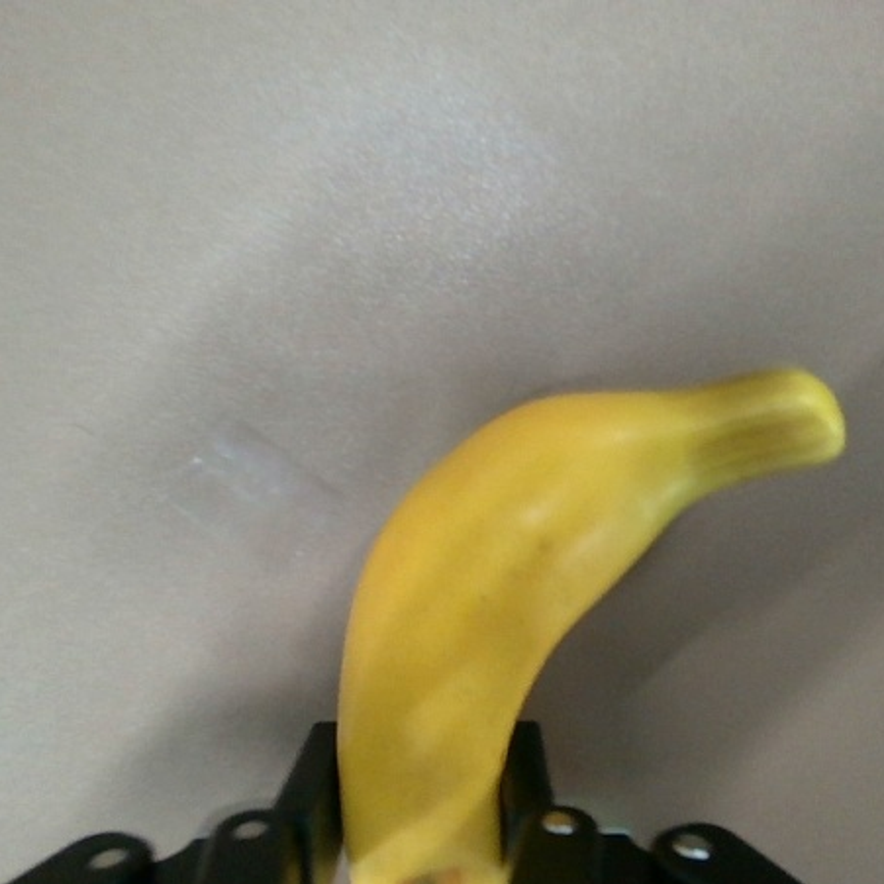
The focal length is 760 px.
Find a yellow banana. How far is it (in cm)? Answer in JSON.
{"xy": [536, 514], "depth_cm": 12.6}
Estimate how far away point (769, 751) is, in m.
0.173
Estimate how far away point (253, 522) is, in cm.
15.8
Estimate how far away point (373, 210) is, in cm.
14.7
